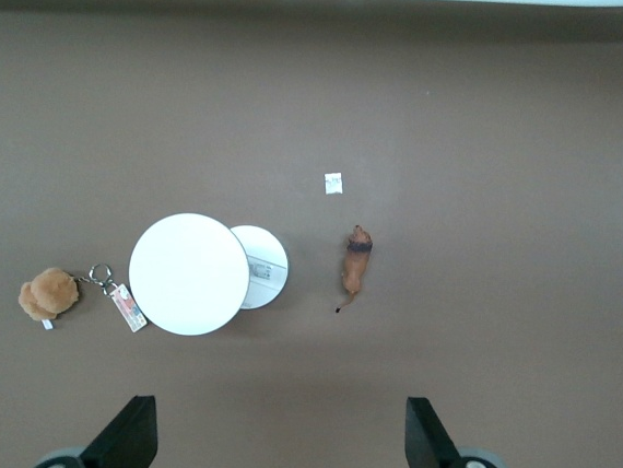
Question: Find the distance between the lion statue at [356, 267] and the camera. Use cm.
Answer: The lion statue at [356, 267] sits about 57.4 cm away.

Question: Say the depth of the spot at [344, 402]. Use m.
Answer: Looks like 0.621 m.

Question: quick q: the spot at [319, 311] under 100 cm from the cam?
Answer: yes

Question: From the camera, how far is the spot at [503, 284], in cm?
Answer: The depth is 62.6 cm.

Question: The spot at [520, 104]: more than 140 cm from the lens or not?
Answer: no

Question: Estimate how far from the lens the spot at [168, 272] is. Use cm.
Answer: Its depth is about 40.3 cm.

